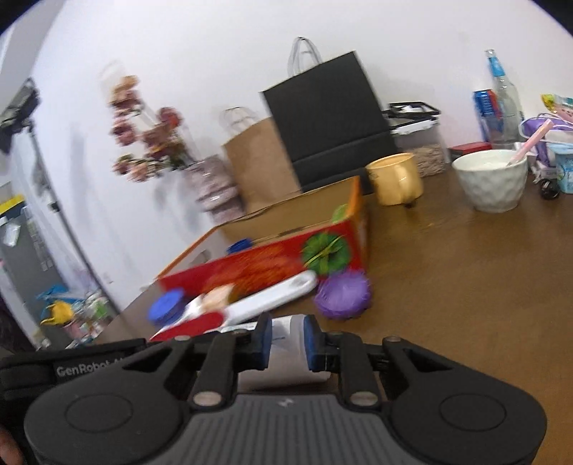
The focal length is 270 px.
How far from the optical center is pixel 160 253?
1157mm

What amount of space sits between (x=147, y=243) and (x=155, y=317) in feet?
3.204

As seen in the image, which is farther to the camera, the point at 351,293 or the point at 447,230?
the point at 447,230

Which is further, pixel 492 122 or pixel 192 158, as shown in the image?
pixel 192 158

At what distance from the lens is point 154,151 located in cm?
61.8

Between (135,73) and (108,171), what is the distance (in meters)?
0.506

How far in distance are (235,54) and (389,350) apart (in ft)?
2.707

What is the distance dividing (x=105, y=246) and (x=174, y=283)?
4.422 feet

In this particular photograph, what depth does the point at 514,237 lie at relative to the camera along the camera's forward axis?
0.217 meters

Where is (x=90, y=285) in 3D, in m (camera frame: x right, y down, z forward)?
(-1.628, 0.233, 1.748)

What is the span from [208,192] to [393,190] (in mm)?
516

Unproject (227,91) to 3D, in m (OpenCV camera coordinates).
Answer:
(-0.180, -0.494, 0.666)

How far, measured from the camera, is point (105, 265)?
147.1 centimetres

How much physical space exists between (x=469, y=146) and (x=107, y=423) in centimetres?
68.9

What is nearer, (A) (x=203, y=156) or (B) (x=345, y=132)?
(B) (x=345, y=132)

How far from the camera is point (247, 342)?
99 millimetres

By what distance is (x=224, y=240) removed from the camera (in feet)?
1.942

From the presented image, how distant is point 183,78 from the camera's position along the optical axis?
67.8 centimetres

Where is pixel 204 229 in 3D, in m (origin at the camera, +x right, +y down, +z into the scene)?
(-0.319, -0.108, 0.981)

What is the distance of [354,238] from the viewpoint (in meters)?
0.281

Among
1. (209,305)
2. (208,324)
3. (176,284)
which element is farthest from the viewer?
(176,284)

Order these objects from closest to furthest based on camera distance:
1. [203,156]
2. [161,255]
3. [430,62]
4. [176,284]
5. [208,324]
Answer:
[208,324] → [176,284] → [430,62] → [203,156] → [161,255]

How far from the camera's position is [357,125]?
511mm
